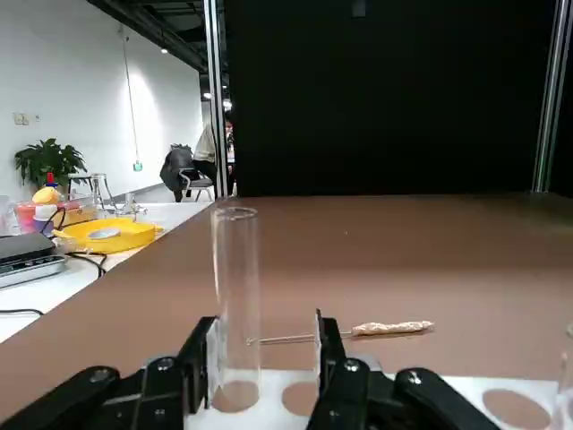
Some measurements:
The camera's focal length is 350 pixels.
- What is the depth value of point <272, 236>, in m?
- That's 0.770 m.
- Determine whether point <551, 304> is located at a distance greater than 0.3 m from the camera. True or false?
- True.
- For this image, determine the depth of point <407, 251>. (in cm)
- About 63.6 cm from the camera.
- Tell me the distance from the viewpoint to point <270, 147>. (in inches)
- Estimated at 50.2 in.
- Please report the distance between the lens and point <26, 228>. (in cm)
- It's roughly 83.8 cm from the lens.
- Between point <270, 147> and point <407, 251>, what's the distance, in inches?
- roughly 30.3 in
